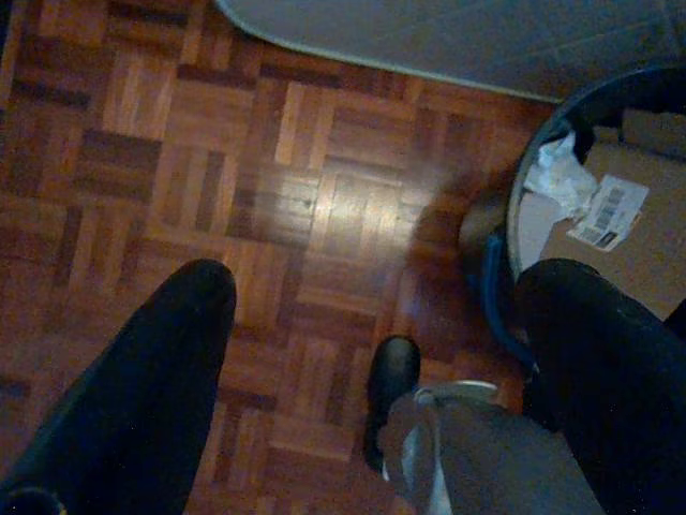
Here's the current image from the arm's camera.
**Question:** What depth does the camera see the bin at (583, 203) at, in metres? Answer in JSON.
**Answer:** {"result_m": 0.494}

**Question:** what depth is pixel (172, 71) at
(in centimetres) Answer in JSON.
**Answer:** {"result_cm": 63.7}

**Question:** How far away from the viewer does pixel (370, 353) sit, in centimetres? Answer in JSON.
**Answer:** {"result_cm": 63.9}

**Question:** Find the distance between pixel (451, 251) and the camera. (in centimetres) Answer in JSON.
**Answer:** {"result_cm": 63.9}

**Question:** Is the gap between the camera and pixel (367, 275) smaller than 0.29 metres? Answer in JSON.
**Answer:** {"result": false}

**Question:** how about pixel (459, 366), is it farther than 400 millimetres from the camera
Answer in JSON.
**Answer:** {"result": true}

